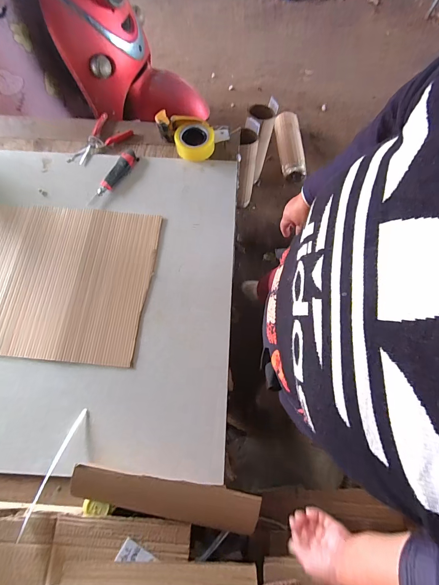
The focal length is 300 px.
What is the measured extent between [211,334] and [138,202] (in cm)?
41.9

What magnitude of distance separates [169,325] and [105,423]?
0.836ft

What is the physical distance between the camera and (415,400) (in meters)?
0.19

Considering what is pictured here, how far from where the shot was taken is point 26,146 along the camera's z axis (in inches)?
36.02

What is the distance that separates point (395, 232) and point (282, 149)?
1.71 m

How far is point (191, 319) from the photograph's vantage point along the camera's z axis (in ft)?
2.52

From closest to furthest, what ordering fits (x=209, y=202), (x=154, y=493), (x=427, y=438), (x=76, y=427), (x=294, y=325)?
(x=427, y=438), (x=294, y=325), (x=154, y=493), (x=76, y=427), (x=209, y=202)

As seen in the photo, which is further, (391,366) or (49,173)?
(49,173)

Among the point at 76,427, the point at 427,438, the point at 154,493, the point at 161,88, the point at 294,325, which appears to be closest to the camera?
the point at 427,438

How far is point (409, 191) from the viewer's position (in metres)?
0.20

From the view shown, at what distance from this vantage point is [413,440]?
0.19m

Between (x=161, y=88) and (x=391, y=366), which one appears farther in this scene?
(x=161, y=88)

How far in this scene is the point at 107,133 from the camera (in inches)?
35.68

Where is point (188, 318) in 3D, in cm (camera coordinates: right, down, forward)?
(-7.8, 5.8, 76.8)

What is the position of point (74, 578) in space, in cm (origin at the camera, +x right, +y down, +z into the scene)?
(-26.5, 51.6, 61.1)

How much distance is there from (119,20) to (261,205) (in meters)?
0.97

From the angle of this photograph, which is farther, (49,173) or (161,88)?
(161,88)

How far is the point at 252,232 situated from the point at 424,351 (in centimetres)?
143.0

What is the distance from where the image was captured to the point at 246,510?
23.31 inches

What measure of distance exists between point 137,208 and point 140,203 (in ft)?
0.06

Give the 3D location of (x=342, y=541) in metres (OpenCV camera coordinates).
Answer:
(0.190, 0.379, 0.507)

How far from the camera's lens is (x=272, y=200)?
1624 mm

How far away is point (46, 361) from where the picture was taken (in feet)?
2.43
